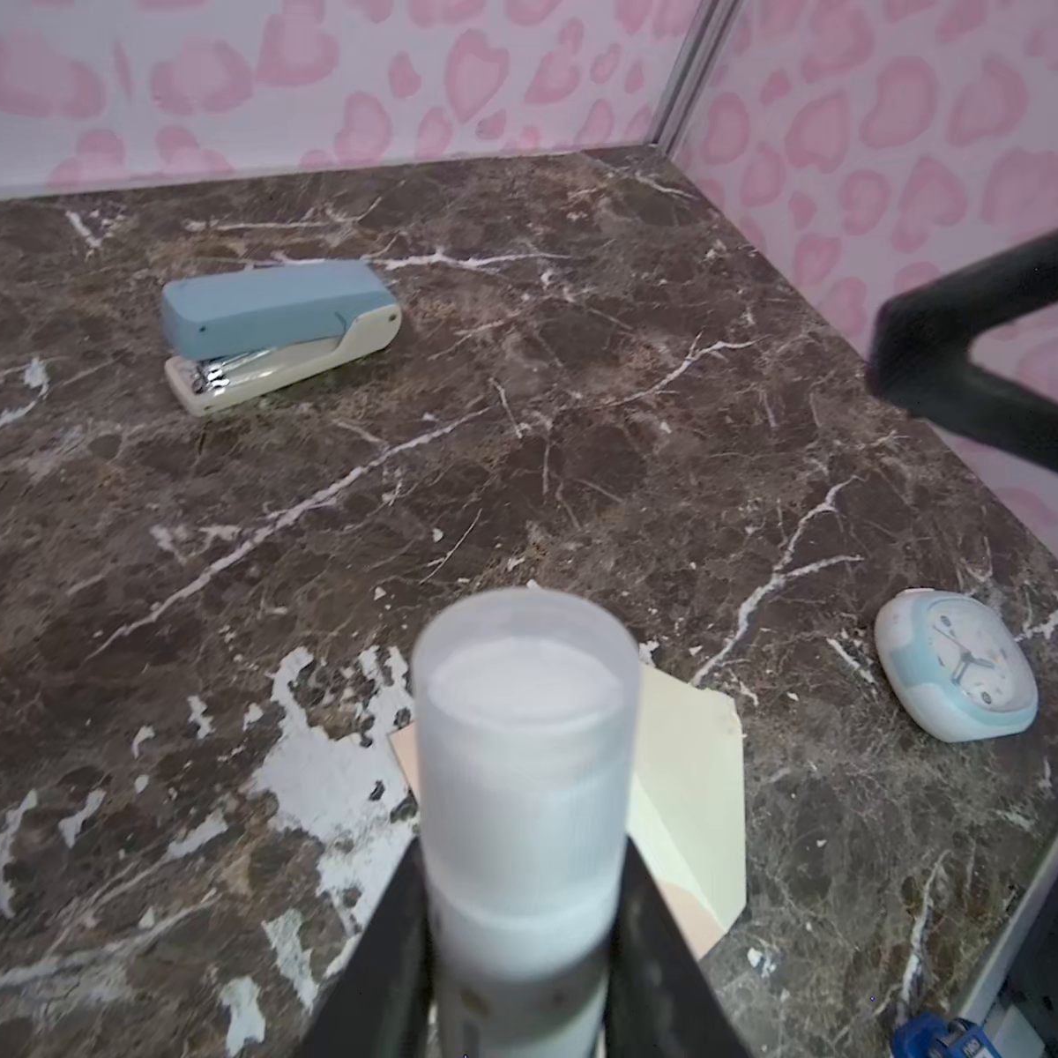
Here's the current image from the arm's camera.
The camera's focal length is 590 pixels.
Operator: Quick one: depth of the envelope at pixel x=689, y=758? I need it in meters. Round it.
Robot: 0.32 meters
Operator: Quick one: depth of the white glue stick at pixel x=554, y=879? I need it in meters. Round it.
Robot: 0.06 meters
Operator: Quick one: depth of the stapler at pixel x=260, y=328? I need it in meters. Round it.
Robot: 0.35 meters
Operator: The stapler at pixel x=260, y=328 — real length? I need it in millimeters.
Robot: 137 millimeters
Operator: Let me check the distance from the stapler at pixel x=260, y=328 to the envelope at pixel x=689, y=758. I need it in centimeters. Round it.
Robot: 34 centimeters
